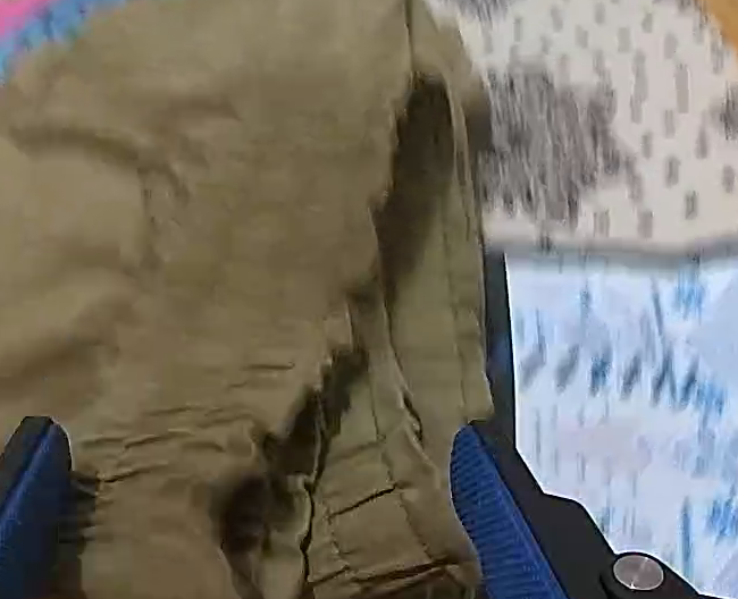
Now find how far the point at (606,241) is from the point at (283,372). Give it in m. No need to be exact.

Around 0.14 m, point to point.

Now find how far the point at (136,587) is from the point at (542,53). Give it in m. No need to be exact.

Around 0.28 m, point to point.

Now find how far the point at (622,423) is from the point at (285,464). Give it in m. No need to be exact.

Around 0.10 m, point to point.

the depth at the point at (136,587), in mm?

Looks like 103 mm.

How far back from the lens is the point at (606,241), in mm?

About 230 mm from the camera.

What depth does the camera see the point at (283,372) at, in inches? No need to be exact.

5 in, roughly.

